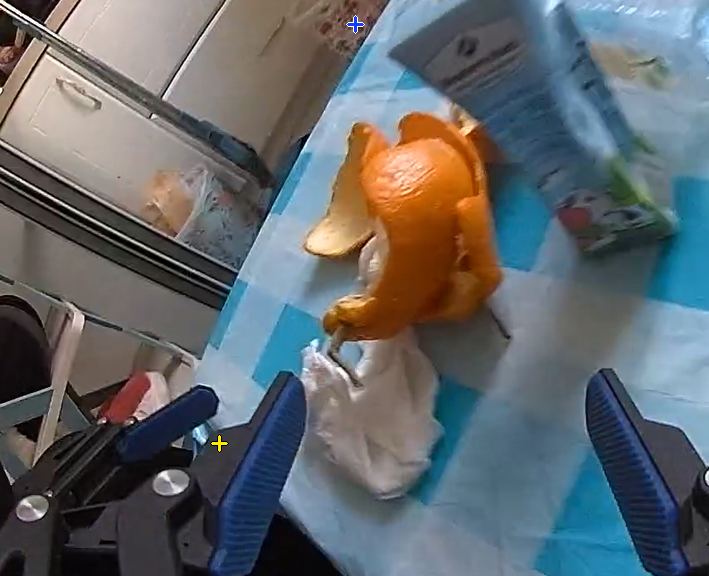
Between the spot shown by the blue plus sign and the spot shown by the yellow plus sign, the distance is 48.9 inches.
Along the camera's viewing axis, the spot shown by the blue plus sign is 44.9 inches out.
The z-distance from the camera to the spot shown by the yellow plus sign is 3.8 inches.
